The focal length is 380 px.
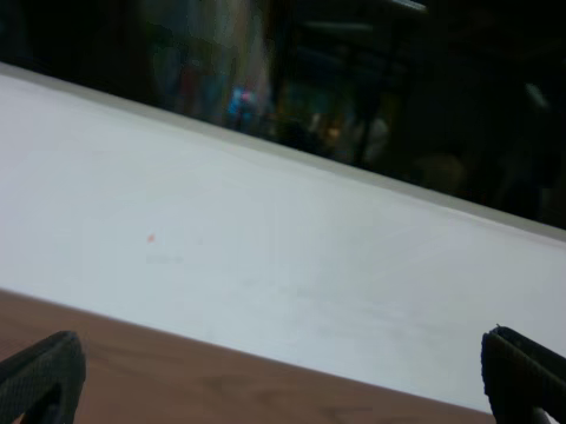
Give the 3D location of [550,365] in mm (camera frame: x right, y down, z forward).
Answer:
(47, 27, 65)

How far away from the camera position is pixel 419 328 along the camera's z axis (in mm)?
692

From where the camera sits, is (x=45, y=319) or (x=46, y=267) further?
(x=46, y=267)

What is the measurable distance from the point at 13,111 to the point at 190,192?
1.027 feet

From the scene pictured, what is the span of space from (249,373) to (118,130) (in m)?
0.464

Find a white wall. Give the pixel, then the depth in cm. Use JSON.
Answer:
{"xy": [275, 259], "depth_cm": 66.9}

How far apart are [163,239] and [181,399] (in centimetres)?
25.9

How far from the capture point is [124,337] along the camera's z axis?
659 millimetres

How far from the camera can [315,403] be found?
62.9 cm

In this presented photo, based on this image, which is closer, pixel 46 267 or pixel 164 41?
pixel 164 41

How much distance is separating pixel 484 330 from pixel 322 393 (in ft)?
1.055

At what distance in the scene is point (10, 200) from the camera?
67.1cm

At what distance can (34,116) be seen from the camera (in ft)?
2.098

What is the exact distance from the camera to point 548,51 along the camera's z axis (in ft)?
2.026

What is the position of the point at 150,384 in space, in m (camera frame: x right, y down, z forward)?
(-0.195, 0.255, 0.570)

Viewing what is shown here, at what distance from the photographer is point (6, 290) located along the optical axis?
27.49 inches

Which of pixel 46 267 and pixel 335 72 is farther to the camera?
pixel 46 267

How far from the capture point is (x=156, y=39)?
636mm
